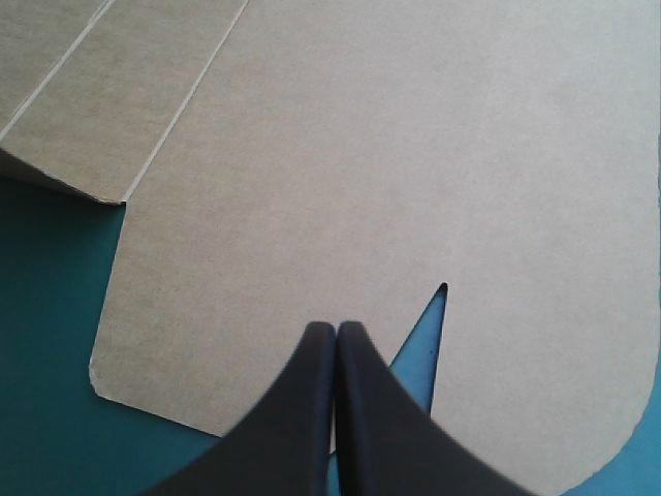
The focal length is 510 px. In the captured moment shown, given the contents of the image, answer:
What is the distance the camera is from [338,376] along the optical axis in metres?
0.097

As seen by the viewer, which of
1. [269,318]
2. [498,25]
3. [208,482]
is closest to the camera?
[208,482]

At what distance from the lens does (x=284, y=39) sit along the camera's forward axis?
308 mm

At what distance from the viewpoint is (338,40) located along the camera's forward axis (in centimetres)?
30.8

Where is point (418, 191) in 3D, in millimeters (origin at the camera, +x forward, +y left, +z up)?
(255, -45, 16)

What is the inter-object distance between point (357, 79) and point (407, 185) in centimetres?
7.7

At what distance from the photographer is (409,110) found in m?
0.283

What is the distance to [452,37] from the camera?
311 millimetres

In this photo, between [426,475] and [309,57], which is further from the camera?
[309,57]

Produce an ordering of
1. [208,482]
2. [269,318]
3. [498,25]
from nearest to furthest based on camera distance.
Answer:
[208,482] < [269,318] < [498,25]

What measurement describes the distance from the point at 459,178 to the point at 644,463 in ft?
0.474

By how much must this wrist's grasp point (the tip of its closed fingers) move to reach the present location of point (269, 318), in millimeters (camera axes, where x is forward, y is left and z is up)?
(105, 28, -10)

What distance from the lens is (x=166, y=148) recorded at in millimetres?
271

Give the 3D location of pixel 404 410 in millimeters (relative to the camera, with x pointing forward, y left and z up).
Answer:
(82, -12, -30)

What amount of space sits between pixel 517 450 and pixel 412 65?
207 mm

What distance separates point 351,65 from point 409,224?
0.110 meters

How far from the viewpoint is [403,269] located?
0.780 ft

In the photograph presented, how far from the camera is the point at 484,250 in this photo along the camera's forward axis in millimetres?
245

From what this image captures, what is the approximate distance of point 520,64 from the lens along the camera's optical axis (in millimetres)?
302

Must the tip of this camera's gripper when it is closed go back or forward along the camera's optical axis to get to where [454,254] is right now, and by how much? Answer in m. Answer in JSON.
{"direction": "forward", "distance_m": 0.119}

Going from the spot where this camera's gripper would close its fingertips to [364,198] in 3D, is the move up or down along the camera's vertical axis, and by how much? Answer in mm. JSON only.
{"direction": "up", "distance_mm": 45}

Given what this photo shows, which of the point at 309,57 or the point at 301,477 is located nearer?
the point at 301,477

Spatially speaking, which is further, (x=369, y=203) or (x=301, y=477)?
(x=369, y=203)

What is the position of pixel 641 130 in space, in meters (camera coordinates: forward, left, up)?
(0.274, -0.166, 0.050)

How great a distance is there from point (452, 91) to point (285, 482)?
26.3 cm

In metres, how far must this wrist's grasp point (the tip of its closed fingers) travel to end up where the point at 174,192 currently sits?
0.163

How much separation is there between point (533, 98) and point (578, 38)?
0.058 m
